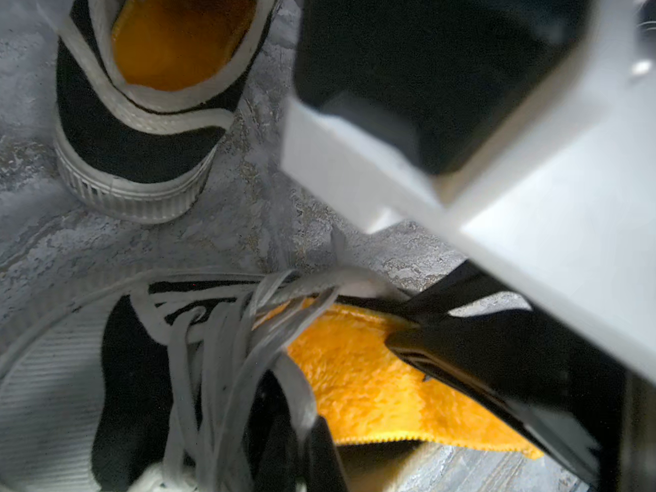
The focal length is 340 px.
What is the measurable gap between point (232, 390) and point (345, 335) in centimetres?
5.1

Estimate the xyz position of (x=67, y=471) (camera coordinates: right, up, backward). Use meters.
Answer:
(-0.106, -0.086, -0.129)

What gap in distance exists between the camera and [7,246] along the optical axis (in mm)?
156

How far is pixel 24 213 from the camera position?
16.1 cm

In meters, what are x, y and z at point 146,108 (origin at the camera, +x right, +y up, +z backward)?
(-0.070, 0.050, -0.125)

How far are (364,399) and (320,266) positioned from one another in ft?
0.35

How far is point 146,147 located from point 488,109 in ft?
0.44

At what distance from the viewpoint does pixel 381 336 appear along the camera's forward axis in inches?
5.65

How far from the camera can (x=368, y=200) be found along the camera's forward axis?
0.07 metres

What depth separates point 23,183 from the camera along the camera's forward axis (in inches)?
6.43

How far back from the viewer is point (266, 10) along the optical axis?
157 mm

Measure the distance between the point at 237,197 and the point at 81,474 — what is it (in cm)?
15.0

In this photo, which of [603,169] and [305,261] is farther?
[305,261]

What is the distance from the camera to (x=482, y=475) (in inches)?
10.29

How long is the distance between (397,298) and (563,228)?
0.338 ft

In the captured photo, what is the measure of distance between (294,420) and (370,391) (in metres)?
0.06

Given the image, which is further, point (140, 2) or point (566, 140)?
point (140, 2)

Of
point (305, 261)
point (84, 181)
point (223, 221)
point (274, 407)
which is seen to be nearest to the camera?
point (274, 407)

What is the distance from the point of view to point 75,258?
0.17 m

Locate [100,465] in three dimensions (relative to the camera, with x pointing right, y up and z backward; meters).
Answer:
(-0.093, -0.084, -0.131)

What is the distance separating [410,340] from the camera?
134 millimetres

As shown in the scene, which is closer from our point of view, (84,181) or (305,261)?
(84,181)

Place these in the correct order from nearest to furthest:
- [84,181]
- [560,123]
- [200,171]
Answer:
1. [560,123]
2. [84,181]
3. [200,171]
